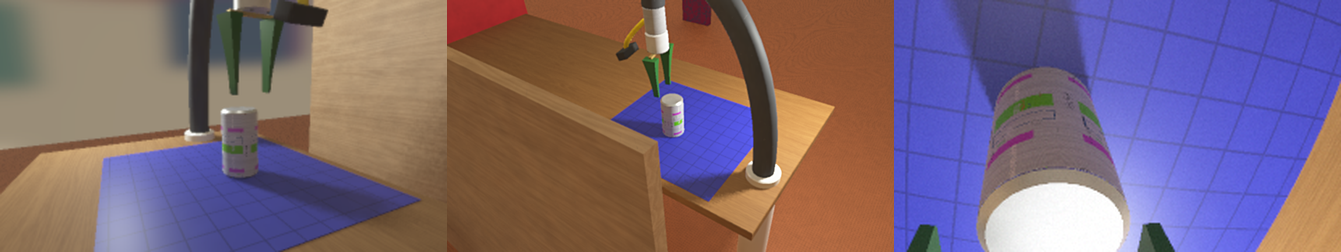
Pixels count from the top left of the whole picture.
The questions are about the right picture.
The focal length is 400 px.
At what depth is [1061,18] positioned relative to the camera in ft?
0.79

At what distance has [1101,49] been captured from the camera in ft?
0.84

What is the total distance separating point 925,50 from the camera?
9.05 inches

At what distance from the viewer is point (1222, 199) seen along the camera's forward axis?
1.121 ft

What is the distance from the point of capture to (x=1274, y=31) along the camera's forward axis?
276 mm

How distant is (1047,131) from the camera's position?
0.574 ft

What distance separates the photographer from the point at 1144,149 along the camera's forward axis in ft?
0.98

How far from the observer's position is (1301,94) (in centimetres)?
30.8
